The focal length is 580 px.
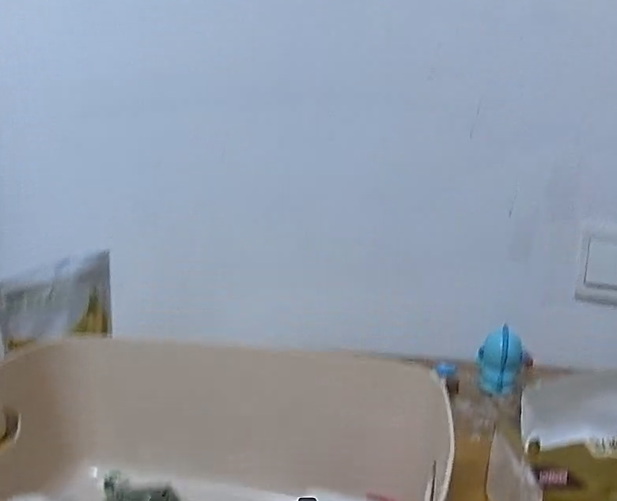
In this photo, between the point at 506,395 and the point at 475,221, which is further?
the point at 475,221

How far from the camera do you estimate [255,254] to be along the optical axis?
0.710 m

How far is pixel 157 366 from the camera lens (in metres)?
0.412

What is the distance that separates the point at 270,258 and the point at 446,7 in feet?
1.199

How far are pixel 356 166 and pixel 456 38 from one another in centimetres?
19.3

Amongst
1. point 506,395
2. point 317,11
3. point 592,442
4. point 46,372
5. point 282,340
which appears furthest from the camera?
point 282,340

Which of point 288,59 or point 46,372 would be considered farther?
point 288,59

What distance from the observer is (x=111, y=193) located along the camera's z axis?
719mm

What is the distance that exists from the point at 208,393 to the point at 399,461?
143mm

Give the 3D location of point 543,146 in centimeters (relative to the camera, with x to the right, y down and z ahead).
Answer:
(26.9, -12.8, 63.9)

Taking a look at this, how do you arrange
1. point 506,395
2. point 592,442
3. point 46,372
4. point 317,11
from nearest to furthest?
point 592,442 → point 46,372 → point 506,395 → point 317,11

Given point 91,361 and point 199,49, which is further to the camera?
point 199,49

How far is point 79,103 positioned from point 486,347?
564mm

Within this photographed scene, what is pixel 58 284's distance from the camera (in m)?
0.518

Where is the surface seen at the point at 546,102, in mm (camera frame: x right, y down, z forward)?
(272, -179, 629)

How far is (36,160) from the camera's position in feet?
2.377

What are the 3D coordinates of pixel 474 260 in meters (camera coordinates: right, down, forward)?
(0.193, 0.006, 0.675)

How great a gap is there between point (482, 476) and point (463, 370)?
22.2 centimetres

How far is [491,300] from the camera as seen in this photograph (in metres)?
0.680

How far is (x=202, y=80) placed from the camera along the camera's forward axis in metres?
0.678

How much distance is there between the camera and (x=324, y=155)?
67.6 cm

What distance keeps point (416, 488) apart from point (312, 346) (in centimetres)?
37.4

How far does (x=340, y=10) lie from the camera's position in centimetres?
64.3
